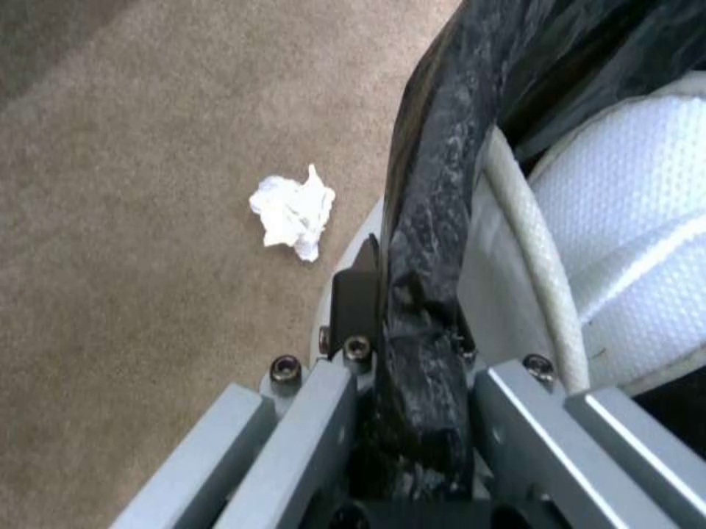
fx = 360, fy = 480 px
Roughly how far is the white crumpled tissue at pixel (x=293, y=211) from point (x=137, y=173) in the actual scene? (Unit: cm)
18.6 centimeters

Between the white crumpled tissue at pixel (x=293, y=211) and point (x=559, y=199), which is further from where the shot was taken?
The white crumpled tissue at pixel (x=293, y=211)

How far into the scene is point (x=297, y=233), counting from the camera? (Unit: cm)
41.5 centimeters

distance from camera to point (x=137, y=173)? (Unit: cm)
42.3 centimeters

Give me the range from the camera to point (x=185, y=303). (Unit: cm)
39.4 centimeters

